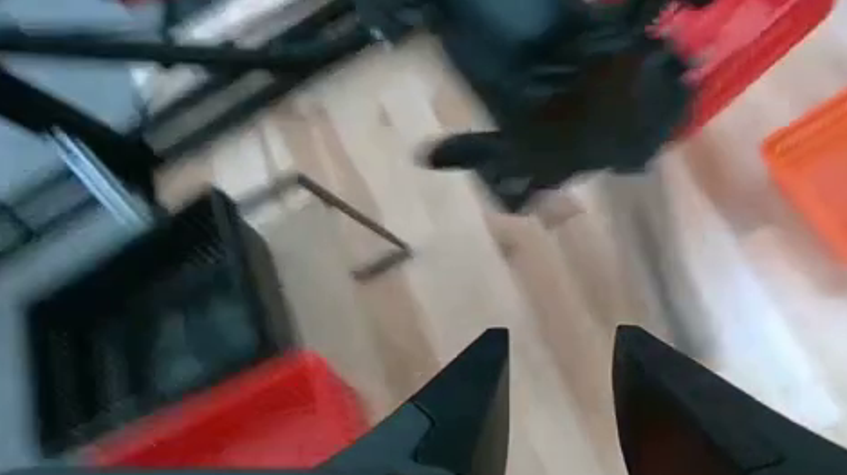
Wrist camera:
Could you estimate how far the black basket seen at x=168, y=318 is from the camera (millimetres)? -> 384
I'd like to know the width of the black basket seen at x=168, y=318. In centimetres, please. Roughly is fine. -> 16
